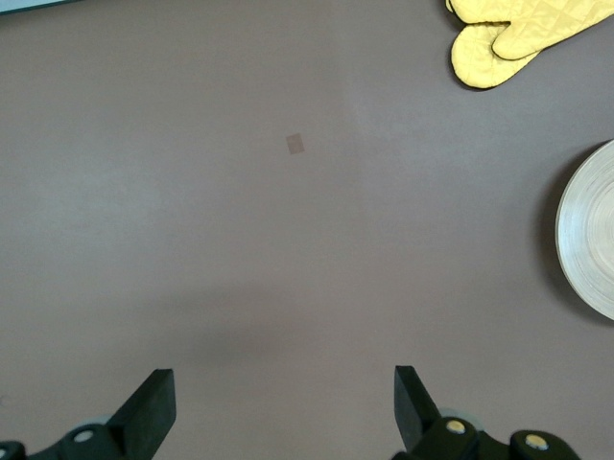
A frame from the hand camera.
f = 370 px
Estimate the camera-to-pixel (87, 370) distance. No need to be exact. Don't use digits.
Sixty-five centimetres.
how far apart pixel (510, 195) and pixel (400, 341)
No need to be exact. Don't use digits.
Twenty-nine centimetres.
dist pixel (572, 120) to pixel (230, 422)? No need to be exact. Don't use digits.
Seventy-four centimetres.
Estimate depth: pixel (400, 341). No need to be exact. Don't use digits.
Sixty-one centimetres.
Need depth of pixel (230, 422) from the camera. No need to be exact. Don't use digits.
Sixty-four centimetres.
